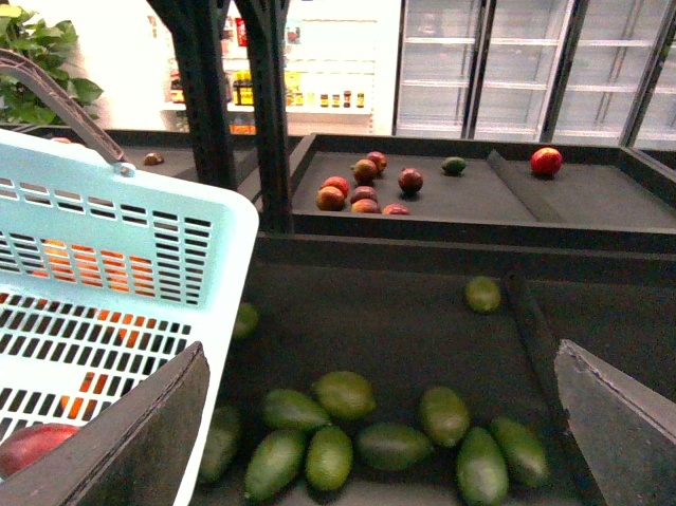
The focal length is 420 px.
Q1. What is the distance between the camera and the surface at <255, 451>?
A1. approximately 19.9 inches

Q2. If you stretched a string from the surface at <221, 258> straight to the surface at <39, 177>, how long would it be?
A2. approximately 6.8 inches

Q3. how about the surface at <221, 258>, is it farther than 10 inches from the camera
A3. yes

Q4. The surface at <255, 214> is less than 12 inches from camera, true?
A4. no

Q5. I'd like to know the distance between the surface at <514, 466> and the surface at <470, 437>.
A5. approximately 2.3 inches

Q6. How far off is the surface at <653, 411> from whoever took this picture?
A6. approximately 2.9 inches

